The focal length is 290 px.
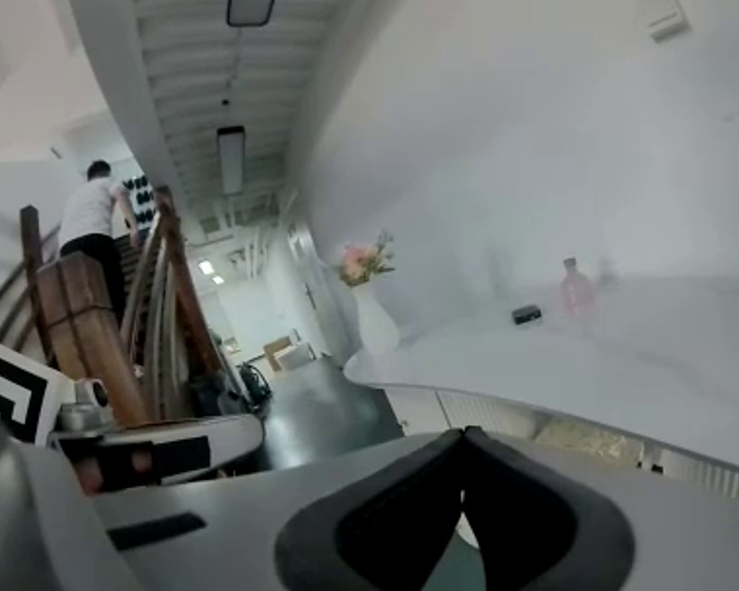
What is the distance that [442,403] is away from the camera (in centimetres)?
63.7

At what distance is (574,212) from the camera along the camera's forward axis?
63.1 cm

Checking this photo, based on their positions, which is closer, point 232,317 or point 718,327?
point 718,327

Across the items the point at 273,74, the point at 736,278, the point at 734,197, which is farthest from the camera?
the point at 273,74

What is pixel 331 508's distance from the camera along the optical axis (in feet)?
0.221

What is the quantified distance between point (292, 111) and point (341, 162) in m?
1.047

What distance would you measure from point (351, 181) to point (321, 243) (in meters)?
1.025

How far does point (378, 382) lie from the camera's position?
0.634 metres

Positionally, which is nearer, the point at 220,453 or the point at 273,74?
the point at 220,453

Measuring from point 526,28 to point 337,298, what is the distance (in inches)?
98.89

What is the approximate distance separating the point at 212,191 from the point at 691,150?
408.2 cm

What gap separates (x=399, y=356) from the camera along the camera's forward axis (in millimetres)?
728

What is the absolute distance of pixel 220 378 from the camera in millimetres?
2171

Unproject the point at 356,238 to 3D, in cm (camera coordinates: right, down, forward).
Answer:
(-9.2, -38.0, 199.0)

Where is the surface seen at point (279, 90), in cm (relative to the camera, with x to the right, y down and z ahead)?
(-78.5, -153.4, 206.2)

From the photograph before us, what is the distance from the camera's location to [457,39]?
30.16 inches

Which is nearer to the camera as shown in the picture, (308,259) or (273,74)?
(273,74)

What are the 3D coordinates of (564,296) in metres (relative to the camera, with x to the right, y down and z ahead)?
(0.439, 0.006, 0.567)

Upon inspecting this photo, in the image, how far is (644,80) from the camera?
353 mm

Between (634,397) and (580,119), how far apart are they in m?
0.680

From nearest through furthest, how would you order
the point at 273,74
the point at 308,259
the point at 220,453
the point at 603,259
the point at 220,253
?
the point at 220,453
the point at 603,259
the point at 273,74
the point at 308,259
the point at 220,253

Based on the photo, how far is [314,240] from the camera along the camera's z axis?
2946 millimetres

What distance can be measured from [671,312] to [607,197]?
1.208ft
